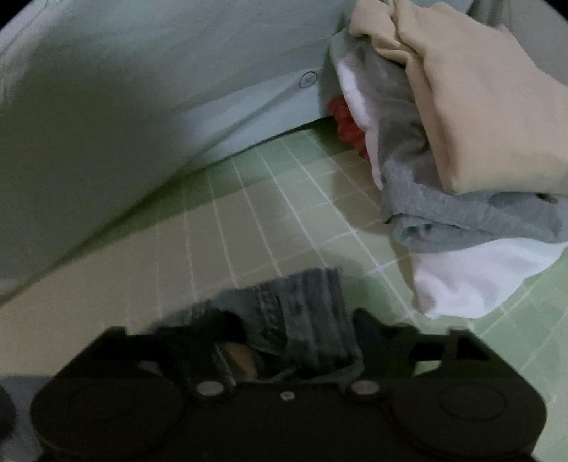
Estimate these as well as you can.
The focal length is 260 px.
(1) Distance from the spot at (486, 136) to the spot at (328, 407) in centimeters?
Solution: 14.4 cm.
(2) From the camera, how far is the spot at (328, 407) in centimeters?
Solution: 4.9 cm.
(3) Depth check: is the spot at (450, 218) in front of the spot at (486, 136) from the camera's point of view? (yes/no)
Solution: No.
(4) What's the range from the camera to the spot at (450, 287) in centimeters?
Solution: 15.3 cm.
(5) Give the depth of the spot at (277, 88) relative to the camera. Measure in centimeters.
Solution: 27.4 cm.
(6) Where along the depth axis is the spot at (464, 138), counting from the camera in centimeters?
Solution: 10.6 cm.
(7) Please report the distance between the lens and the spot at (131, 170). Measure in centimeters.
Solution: 27.4 cm.
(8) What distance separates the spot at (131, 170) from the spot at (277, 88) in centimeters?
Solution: 20.2 cm.
